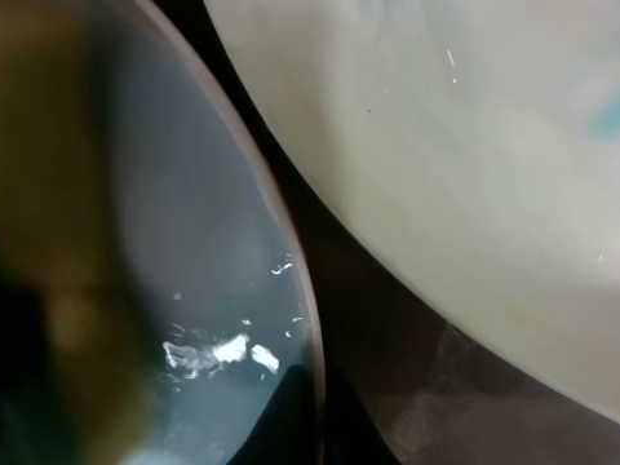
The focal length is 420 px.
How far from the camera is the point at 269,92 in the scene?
2.96 inches

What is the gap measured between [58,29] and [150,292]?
0.189 ft

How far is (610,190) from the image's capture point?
7.3cm

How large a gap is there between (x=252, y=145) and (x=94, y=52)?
0.036 meters

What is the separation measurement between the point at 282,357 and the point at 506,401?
51mm

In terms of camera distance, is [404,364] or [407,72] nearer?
[407,72]

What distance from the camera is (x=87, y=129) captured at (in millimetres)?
88

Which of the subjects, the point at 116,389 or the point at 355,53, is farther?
the point at 116,389

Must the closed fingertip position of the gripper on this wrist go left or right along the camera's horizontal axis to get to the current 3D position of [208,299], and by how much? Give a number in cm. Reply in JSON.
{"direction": "left", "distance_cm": 2.4}

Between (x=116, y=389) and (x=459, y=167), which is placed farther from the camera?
(x=116, y=389)

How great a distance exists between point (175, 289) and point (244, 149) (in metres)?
0.039

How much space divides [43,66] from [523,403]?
124 millimetres

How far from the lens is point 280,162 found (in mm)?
82

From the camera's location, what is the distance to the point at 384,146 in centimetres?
7.7

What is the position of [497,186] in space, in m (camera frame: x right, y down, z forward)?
(0.035, -0.009, 0.078)

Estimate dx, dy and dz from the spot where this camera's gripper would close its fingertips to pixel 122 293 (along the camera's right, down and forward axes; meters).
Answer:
(-0.046, -0.020, 0.005)

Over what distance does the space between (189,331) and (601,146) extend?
0.092 metres

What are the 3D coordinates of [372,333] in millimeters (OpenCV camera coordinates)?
(14, 23, 95)

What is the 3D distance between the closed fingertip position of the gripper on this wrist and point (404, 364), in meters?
0.021

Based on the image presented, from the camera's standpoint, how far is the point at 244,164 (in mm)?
80

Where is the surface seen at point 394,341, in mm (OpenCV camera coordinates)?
(19, 25, 95)

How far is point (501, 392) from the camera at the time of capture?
0.091 meters

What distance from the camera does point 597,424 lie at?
0.288 ft

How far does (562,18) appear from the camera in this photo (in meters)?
0.066
